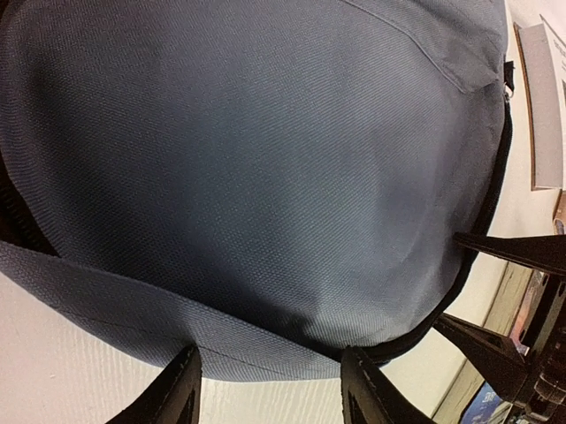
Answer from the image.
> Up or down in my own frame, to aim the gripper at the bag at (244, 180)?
Up.
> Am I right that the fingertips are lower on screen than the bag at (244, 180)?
Yes.
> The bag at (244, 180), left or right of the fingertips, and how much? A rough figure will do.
Left 13 millimetres.
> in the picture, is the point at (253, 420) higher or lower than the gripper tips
Lower.
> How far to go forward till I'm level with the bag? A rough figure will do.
51 millimetres.
